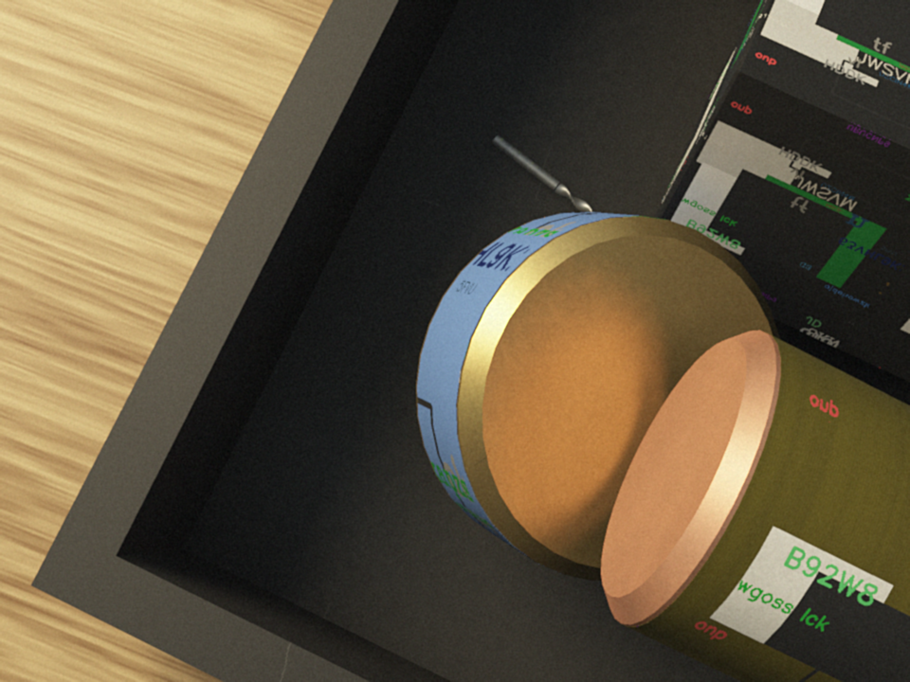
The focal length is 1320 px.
Work out how far the can near (569,369) is from point (434,316). Measure in centimeters. Answer: 4
How far off is the can near (569,369) from whoever took this picture? Measure in centimeters. Answer: 29
Say the depth of point (434,316). Measure in centimeters. Answer: 31
Does the camera see point (93,593) from a shorter distance than point (651,148)? Answer: yes
Less than 70 cm from the camera: is that where point (790,332) is? Answer: yes
